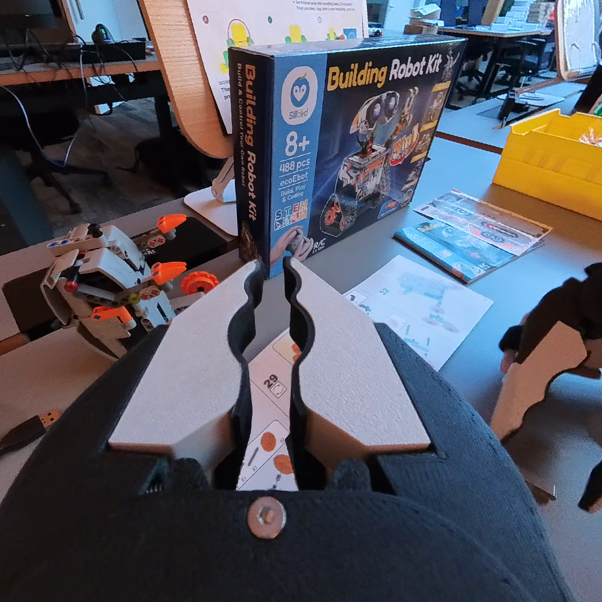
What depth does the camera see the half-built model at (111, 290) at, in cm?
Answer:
About 22.8 centimetres
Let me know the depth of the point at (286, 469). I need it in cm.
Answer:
About 24.0 centimetres
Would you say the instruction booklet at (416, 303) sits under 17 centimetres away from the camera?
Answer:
No
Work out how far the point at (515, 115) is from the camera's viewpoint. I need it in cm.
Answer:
About 109.1 centimetres
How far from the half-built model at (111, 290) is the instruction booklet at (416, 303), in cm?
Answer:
About 31.2 centimetres
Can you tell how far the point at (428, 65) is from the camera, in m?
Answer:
About 0.380 metres
